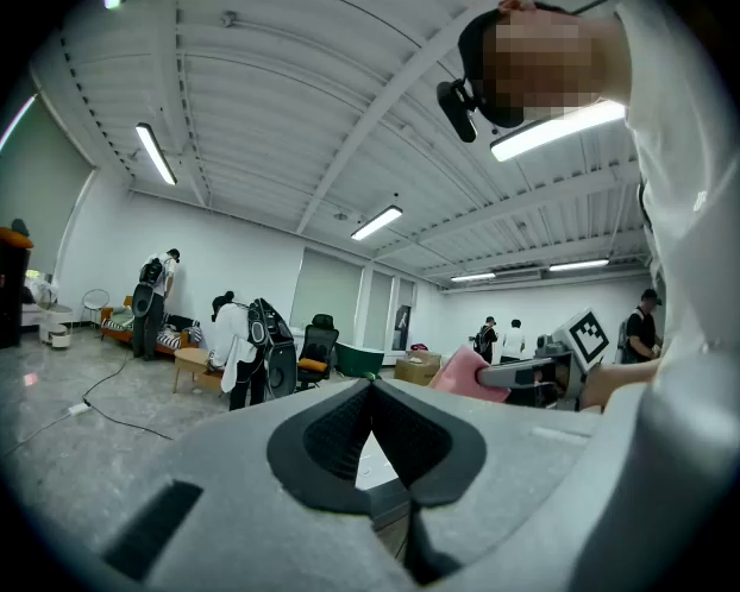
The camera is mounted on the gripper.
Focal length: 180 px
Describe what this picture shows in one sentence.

A fisheye view past a gripper's dark jaws shows a large white-walled room where several people, some wearing backpacks, are standing or working among furniture.

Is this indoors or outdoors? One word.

Indoors

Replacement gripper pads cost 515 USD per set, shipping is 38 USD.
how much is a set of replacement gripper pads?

A set of replacement gripper pads costs 515 USD.

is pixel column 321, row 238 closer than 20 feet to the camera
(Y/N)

Y.

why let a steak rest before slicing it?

Resting helps the meat hold on to its juices, so less runs out when you cut it.

